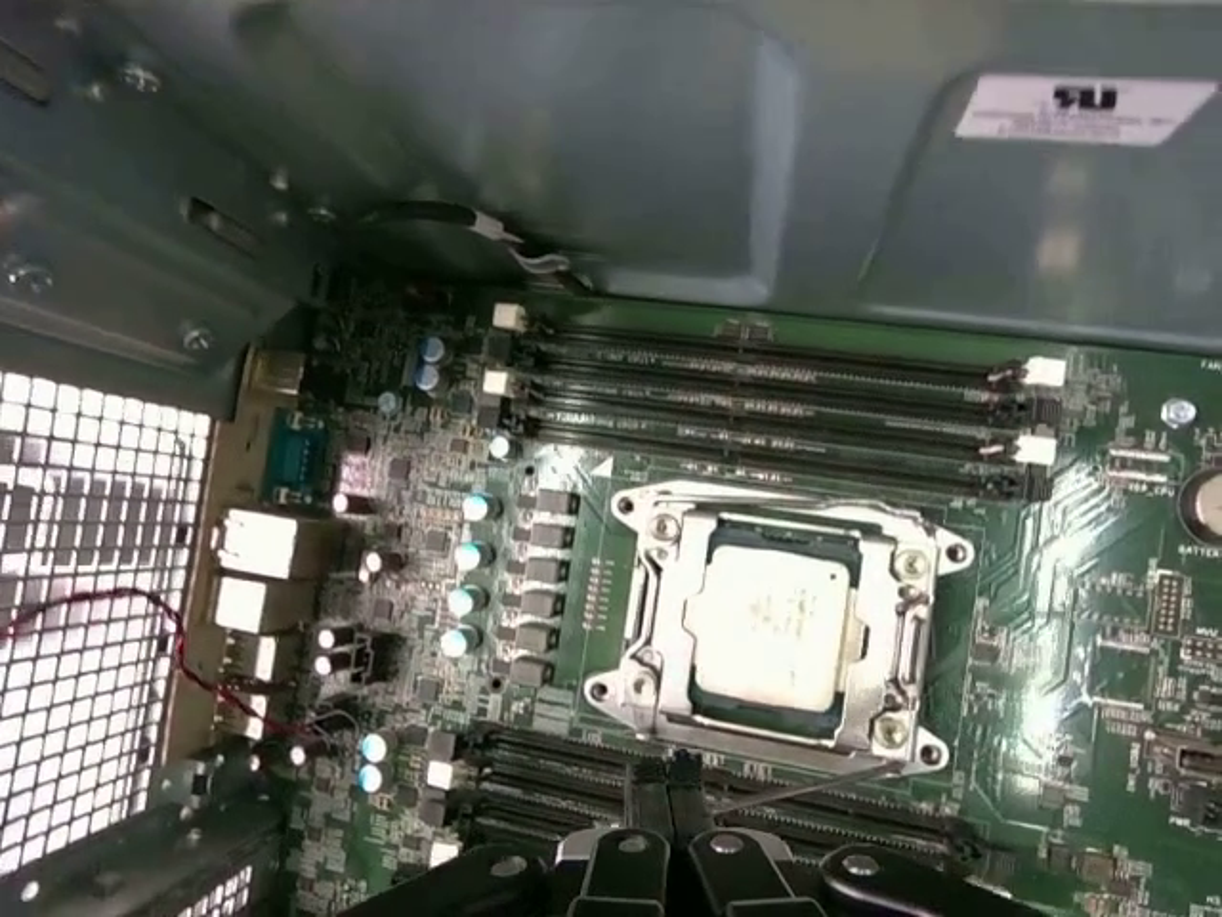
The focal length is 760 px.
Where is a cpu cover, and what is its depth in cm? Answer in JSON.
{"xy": [896, 652], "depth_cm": 20.5}
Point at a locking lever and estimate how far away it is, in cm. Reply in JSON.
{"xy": [825, 786], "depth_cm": 21.0}
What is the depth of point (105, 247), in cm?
14.8
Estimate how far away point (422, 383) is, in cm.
23.5
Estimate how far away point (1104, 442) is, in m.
0.21
